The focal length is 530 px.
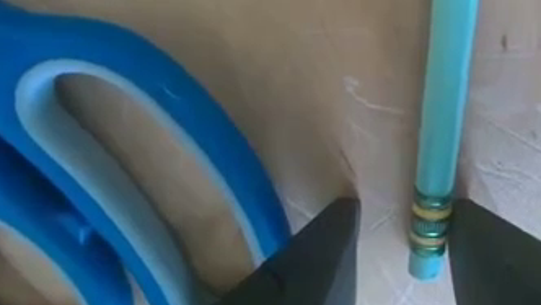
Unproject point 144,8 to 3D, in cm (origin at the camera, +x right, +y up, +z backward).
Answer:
(-2.0, 2.3, -9.0)

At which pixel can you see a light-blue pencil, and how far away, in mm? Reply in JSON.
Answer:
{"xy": [450, 20], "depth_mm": 81}

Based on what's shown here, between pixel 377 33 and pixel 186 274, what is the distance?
2.46 inches

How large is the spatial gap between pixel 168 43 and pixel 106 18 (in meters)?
0.010

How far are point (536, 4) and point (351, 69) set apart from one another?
3.3 cm

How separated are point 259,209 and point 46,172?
0.132 ft

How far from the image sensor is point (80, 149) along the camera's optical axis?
0.104m

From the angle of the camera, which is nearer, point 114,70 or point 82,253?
point 114,70

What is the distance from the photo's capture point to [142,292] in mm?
116

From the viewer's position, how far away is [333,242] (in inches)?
3.16

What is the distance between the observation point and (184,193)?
10.7 centimetres

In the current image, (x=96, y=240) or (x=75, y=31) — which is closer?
(x=75, y=31)

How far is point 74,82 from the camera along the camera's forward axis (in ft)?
0.338

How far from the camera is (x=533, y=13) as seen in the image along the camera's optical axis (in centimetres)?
8.0

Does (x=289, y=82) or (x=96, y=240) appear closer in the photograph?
(x=289, y=82)

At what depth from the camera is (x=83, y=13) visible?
0.092m

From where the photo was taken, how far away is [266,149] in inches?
3.92

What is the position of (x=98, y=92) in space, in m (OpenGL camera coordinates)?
(-0.030, 0.011, -0.102)

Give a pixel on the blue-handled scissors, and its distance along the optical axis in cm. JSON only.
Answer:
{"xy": [54, 167], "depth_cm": 10.5}
